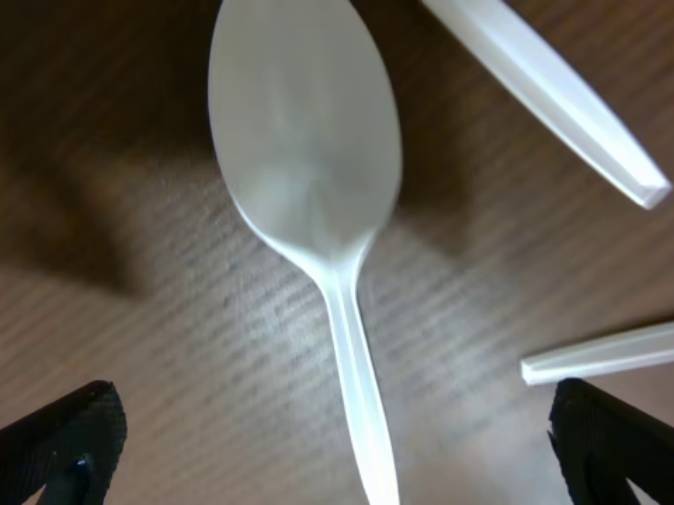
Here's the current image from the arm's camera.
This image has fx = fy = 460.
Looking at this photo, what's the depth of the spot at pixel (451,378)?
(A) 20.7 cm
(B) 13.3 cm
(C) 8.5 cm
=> (B) 13.3 cm
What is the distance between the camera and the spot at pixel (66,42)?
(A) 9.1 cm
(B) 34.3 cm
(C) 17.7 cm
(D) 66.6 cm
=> (A) 9.1 cm
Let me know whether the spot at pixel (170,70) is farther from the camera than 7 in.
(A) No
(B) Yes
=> (A) No
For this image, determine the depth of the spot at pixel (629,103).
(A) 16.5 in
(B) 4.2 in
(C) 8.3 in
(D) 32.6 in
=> (B) 4.2 in
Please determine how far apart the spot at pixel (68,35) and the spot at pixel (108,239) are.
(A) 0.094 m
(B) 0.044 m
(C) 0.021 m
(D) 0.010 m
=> (B) 0.044 m
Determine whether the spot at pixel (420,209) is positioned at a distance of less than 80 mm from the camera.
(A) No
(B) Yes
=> (A) No
